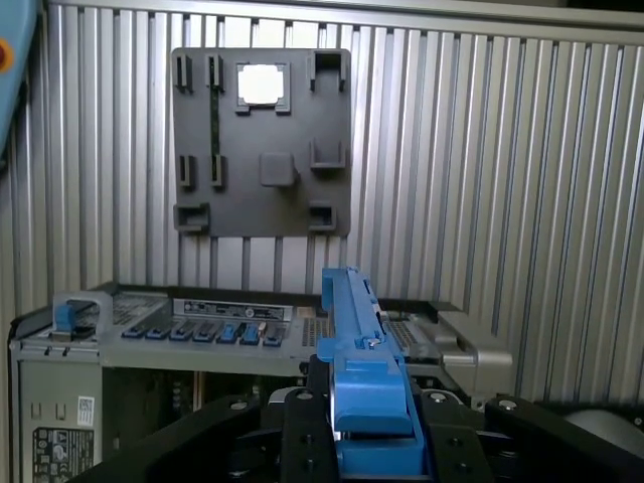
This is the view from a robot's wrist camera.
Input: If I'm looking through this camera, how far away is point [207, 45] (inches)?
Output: 18.2 in.
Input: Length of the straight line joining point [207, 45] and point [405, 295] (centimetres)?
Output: 38.0 cm.
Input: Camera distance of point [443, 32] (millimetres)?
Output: 472 mm.
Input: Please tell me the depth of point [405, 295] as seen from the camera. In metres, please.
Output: 0.496 m.
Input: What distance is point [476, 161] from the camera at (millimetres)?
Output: 487 mm.
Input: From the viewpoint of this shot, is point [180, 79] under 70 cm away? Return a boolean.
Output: True
